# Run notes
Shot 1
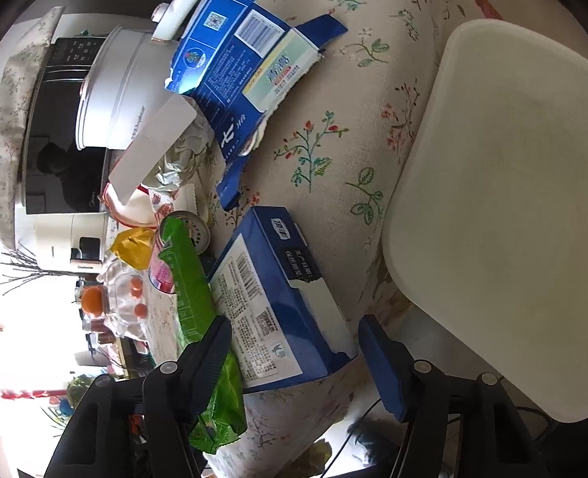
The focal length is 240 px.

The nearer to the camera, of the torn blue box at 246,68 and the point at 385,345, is the point at 385,345.
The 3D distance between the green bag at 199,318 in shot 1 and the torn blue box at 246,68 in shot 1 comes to 196 mm.
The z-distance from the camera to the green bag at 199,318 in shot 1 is 144 mm.
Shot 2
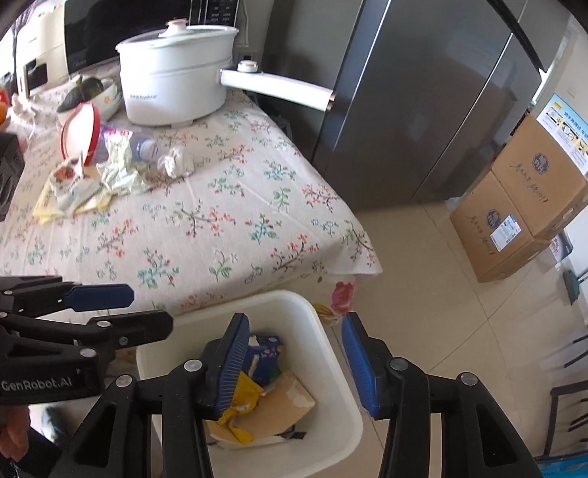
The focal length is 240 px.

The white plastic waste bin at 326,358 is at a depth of 259 mm.
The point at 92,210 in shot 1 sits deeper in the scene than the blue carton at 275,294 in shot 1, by 355 mm.
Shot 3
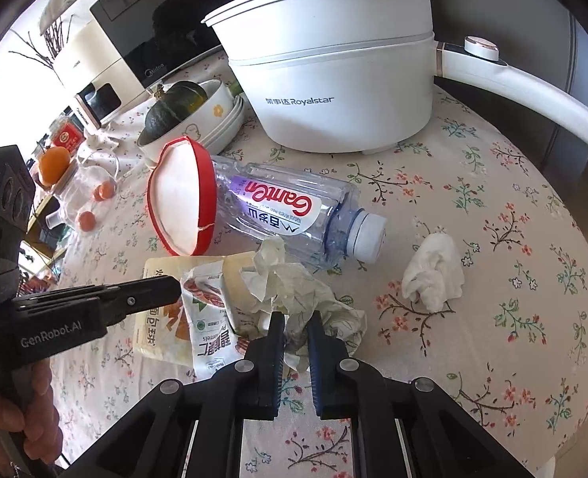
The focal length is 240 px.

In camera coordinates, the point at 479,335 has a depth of 118 mm.
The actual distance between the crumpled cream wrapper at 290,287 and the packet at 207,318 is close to 77 mm.
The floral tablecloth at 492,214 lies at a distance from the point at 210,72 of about 473 mm.
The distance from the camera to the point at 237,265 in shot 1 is 134 mm.
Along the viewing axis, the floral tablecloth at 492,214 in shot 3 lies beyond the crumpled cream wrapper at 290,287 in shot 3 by 43 mm.
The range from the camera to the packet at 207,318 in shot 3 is 155 mm.
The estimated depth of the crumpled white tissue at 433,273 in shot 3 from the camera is 122 mm.
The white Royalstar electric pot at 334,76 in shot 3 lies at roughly 155 mm from the camera.
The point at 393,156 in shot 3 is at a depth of 223 mm.
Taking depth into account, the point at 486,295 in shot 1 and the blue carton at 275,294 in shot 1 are 130 mm apart.
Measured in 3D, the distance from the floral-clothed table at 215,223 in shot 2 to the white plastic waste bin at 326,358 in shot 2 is 205 mm.
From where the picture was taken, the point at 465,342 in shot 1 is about 108 mm away.
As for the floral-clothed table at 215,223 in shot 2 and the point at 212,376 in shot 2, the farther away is the floral-clothed table at 215,223 in shot 2.
